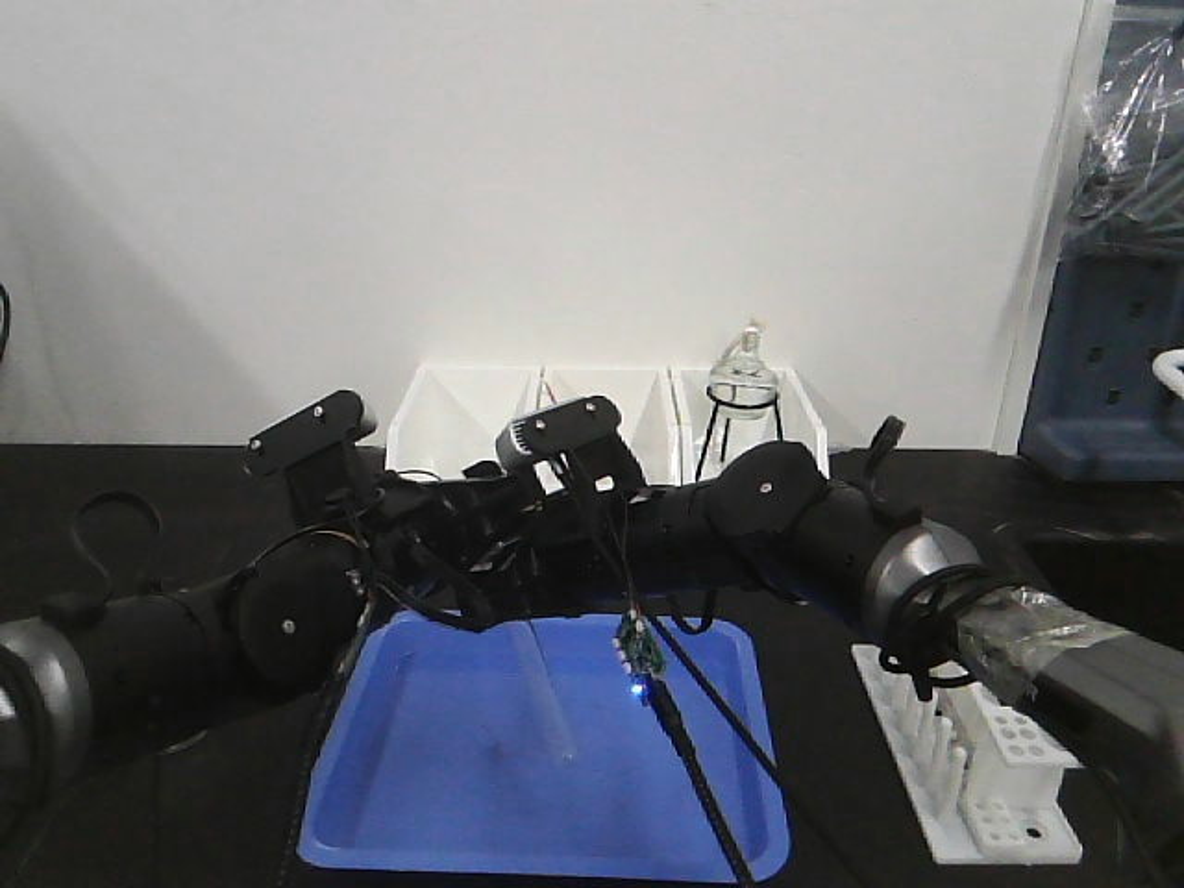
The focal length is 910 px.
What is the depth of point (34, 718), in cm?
27.4
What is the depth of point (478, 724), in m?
0.736
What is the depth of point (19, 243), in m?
1.078
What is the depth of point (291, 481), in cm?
47.9
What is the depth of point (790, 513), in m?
0.404
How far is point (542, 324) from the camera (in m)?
1.119
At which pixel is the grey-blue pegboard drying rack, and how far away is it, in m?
(1099, 413), 1.124 m
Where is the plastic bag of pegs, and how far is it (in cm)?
(1133, 143), 94.4 cm
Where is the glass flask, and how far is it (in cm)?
(744, 385), 102.7 cm
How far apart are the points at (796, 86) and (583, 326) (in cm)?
36.4
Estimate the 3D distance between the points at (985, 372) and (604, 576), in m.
0.827
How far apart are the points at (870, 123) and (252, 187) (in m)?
0.714
